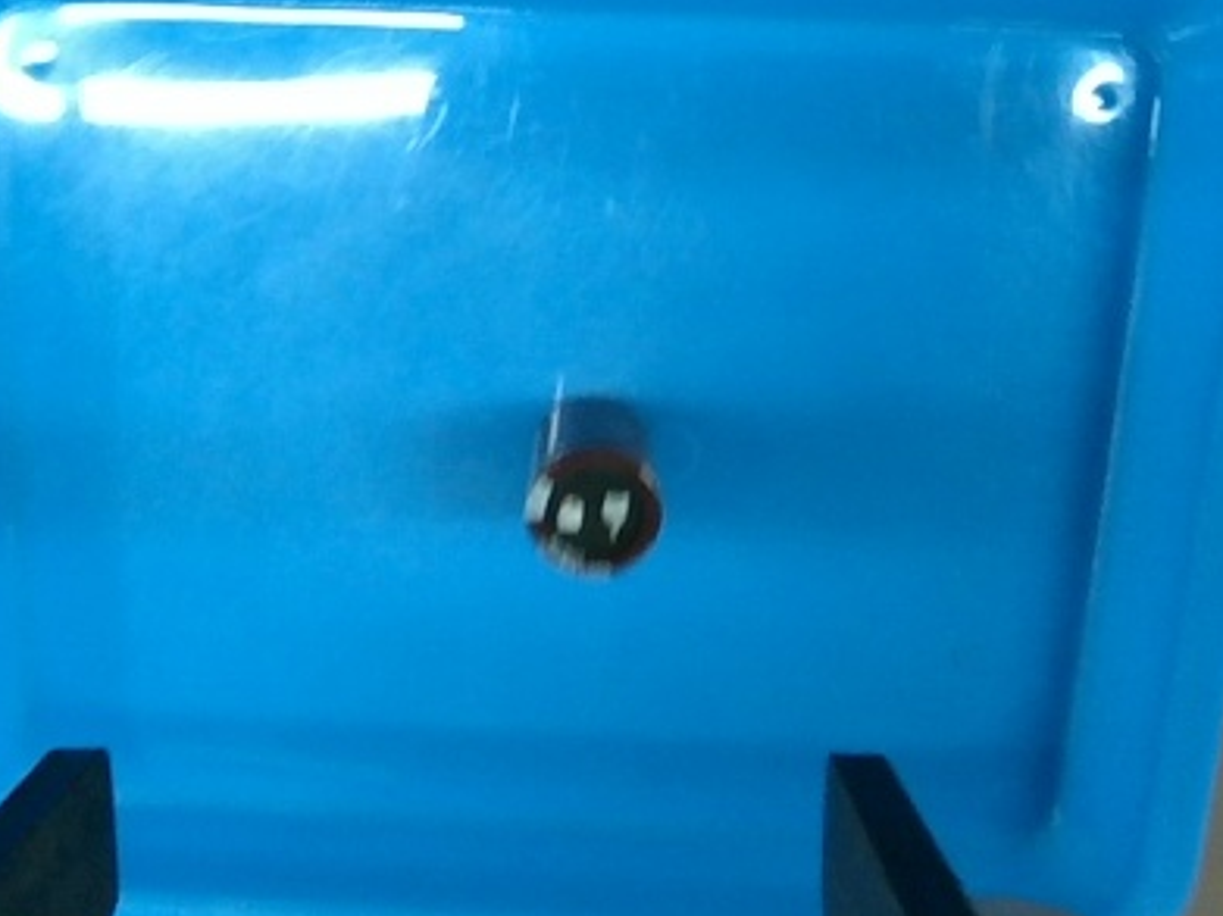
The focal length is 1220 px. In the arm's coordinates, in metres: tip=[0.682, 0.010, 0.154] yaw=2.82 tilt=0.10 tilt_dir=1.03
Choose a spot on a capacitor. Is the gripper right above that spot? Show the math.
Capacitor: pixel (592, 489)
Going straight down, the gripper lands at: (517, 495)
Offset right in the image ~ 0.018 m
Offset up in the image ~ 0.015 m
Image right, in the arm's axes = (cos(yaw), sin(yaw)) = (cos(2.82), sin(2.82)) = (-0.949, 0.316)
Image up, in the arm's axes = (-sin(yaw), cos(yaw)) = (-0.316, -0.949)
Move = offset right * image right + offset up * image up = 0.018 * (-0.949, 0.316) + 0.015 * (-0.316, -0.949) = (-0.022, -0.009) m
New position = tip + move = (0.682, 0.010) + (-0.022, -0.009) = (0.660, 0.001) m
Length of the move = sqrt((-0.022)**2 + (-0.009)**2) = 0.024 m
Lined up (within 0.02 m)? 0.024 >= 0.02, so no
